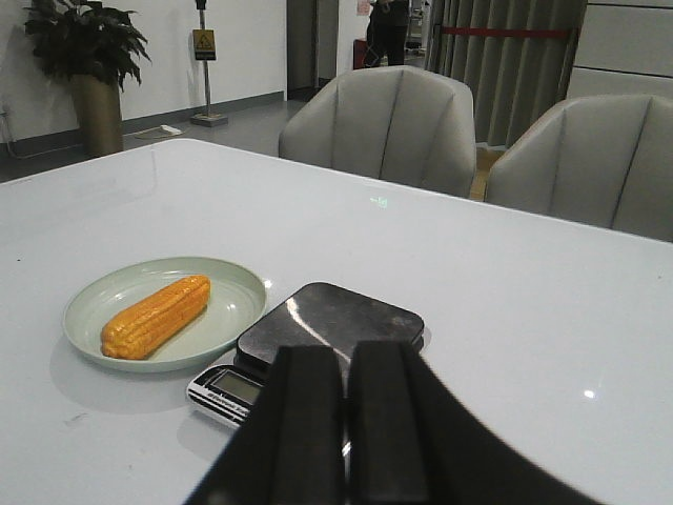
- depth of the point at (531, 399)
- About 46.1 cm
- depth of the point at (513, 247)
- About 74.2 cm
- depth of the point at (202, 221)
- About 78.5 cm
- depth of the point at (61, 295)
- About 58.6 cm
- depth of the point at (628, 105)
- About 104.2 cm
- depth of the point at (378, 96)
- About 126.4 cm
